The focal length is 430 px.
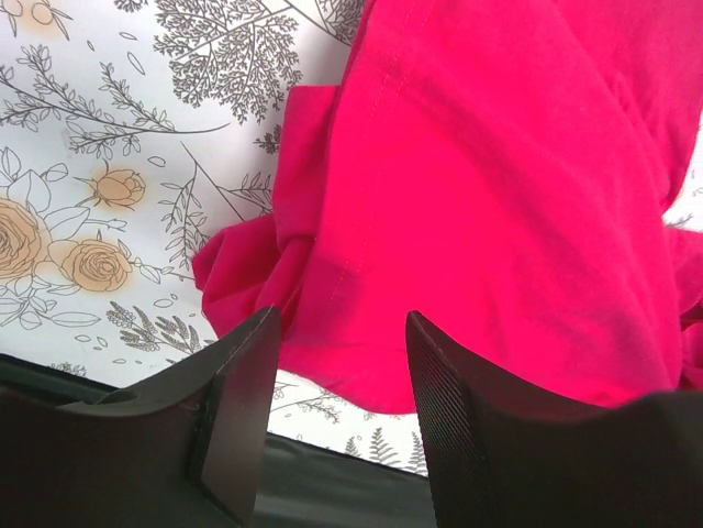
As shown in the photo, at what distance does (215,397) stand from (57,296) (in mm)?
163

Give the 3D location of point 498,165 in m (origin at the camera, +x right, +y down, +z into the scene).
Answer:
(0.068, -0.045, 0.189)

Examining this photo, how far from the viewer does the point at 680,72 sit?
23.9 cm

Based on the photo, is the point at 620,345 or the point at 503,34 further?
the point at 620,345

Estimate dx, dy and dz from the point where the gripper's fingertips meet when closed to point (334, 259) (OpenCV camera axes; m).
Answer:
(-0.002, -0.021, 0.018)

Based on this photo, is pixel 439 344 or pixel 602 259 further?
pixel 602 259

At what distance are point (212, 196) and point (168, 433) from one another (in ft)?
0.512

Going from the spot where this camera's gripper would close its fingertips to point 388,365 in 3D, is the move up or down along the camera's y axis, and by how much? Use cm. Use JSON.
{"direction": "down", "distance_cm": 3.3}

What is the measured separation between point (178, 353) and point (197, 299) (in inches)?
1.33

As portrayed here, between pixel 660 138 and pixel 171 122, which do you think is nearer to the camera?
pixel 171 122

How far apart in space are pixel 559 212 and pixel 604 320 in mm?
81

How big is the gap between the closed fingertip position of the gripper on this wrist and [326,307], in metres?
0.026

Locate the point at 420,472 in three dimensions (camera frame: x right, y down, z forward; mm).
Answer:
(60, 157, 330)

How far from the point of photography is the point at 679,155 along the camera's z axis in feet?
0.861

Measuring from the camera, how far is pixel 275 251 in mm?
193

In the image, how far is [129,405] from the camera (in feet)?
0.220

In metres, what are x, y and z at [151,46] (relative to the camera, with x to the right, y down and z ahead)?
(-0.076, -0.088, 0.169)

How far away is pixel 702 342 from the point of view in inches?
13.23

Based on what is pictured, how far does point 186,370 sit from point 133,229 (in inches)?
5.08

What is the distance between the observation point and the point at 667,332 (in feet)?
0.952

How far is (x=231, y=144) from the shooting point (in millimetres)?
193

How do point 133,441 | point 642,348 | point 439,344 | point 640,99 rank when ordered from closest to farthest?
point 133,441 < point 439,344 < point 640,99 < point 642,348

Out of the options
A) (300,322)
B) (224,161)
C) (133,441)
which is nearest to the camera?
(133,441)

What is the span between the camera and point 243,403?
0.326 feet

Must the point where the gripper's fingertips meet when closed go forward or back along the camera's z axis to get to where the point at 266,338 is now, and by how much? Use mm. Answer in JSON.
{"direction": "back", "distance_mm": 23}

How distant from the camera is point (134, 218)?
7.64 inches

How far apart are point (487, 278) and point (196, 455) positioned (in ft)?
0.584
